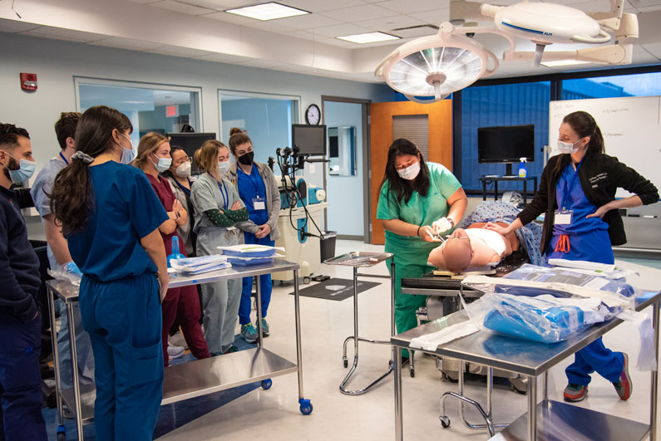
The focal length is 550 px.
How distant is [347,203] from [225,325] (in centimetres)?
524

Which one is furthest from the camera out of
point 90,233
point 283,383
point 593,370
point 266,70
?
point 266,70

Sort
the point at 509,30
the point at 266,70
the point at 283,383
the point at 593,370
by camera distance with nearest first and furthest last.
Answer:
the point at 509,30, the point at 593,370, the point at 283,383, the point at 266,70

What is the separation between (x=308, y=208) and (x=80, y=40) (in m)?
2.66

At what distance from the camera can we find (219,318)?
3496 millimetres

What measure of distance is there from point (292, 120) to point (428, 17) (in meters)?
2.37

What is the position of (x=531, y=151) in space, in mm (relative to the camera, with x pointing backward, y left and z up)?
(-7129, -2610, 895)

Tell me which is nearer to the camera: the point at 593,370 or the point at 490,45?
the point at 593,370

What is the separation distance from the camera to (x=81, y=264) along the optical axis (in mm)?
2047

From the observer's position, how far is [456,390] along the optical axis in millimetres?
3121

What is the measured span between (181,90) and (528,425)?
5130 mm

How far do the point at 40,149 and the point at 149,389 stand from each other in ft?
10.5

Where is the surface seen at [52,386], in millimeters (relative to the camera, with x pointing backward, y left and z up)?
(-3197, 1615, -967)

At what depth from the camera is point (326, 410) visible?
293cm

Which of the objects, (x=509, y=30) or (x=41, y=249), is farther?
(x=41, y=249)

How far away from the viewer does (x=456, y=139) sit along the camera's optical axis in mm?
8422

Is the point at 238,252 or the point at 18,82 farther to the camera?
the point at 18,82

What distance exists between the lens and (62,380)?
10.5 feet

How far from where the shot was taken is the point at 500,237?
3.01 meters

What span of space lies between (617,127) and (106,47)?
5891 millimetres

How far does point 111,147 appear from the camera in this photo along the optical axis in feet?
6.61

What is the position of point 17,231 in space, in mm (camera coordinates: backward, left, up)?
(-2164, 1234, -43)

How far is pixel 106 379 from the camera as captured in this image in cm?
209
